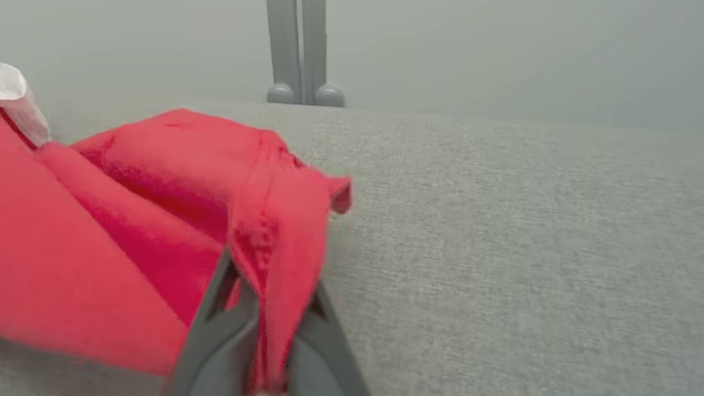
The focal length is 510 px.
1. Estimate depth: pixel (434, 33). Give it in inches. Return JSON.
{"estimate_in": 24.8}
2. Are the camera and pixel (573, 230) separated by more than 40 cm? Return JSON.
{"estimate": false}
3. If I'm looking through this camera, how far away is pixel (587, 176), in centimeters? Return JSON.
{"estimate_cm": 30.9}
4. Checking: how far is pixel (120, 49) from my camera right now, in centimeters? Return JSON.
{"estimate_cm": 70.5}
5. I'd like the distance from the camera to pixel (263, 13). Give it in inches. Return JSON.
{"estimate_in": 25.5}
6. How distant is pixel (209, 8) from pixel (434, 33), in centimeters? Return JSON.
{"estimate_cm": 28.8}
